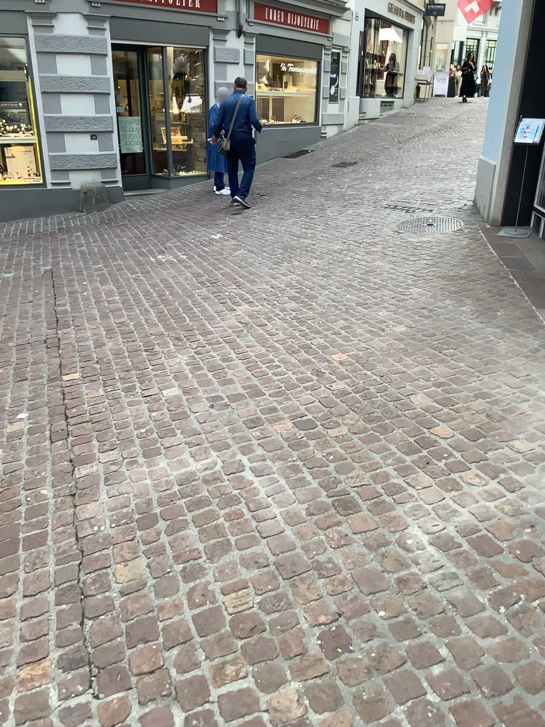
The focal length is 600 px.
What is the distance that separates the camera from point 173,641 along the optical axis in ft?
5.86

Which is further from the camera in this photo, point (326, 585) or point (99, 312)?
point (99, 312)

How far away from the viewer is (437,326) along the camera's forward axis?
4035mm

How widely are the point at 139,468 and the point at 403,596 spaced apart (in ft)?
4.30

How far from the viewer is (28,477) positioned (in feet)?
8.87

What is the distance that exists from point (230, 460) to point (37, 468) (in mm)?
898

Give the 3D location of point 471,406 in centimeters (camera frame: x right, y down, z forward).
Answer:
(100, 25, 300)

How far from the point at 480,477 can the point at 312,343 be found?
1676 millimetres

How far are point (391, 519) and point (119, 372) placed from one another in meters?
2.11

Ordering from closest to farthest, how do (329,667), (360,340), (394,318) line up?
(329,667) → (360,340) → (394,318)

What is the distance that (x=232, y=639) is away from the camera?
5.82 ft

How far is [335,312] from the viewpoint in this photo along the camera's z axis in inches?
174

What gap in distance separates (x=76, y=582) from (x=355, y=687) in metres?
1.00

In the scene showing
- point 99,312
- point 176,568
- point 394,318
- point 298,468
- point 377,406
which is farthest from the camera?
point 99,312

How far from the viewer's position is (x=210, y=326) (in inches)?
171

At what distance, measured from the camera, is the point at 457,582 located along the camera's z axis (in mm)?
1915

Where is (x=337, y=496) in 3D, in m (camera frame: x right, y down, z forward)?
(0.26, 0.56, 2.38)

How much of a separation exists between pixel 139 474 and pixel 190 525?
1.54 feet

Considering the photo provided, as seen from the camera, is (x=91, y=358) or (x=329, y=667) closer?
(x=329, y=667)

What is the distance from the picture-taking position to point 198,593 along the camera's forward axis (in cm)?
195

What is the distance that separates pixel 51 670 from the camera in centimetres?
175

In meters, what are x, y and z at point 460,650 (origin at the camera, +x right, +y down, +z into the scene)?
(0.53, 0.82, 1.68)
